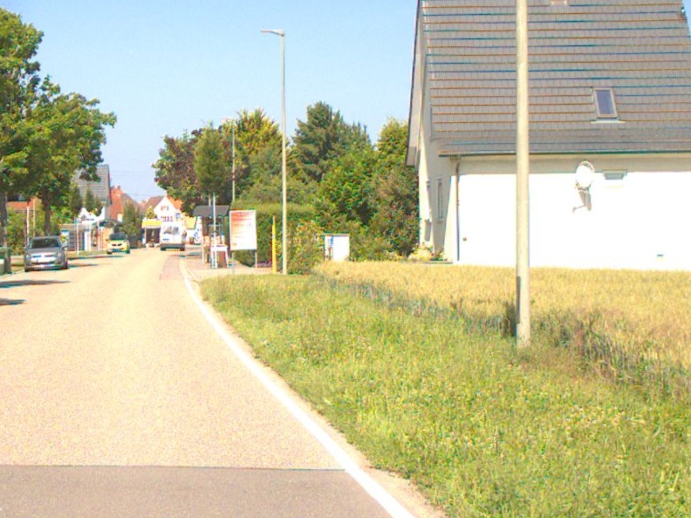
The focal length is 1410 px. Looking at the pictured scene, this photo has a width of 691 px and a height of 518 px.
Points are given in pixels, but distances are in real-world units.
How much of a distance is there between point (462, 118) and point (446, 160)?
151 cm

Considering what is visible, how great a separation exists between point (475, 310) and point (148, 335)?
15.8 ft

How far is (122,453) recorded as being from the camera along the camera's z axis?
9.66 meters

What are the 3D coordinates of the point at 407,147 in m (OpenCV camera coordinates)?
(2.39, -4.15, 55.70)

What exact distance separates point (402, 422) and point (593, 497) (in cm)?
338

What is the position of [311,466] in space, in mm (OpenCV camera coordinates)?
(-236, 1329, 9550)

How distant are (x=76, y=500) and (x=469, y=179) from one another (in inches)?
1630

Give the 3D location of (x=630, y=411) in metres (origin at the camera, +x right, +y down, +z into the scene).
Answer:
(2.11, 1.08, 10.88)

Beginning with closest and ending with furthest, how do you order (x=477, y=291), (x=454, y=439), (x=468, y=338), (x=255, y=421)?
(x=454, y=439) → (x=255, y=421) → (x=468, y=338) → (x=477, y=291)

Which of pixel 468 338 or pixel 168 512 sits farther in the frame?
pixel 468 338

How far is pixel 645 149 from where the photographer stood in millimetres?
48873

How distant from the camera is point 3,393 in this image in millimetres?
12889

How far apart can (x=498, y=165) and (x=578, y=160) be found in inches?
105

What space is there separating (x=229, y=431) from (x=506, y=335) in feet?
27.1

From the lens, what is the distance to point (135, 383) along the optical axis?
46.4ft

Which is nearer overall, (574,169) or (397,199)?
(574,169)

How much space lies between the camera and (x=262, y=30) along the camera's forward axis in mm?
48931

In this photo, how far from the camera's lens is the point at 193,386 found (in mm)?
13925

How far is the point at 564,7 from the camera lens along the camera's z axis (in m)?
52.1

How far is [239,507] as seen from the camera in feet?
25.9

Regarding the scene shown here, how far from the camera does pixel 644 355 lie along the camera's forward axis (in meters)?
13.5

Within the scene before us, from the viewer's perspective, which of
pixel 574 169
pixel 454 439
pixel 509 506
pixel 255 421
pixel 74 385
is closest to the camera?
pixel 509 506
